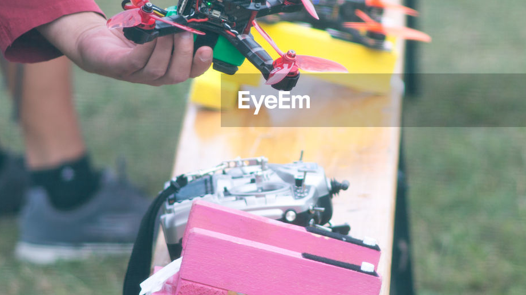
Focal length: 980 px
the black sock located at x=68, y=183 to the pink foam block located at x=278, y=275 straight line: 3 feet
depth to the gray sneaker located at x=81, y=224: 5 feet
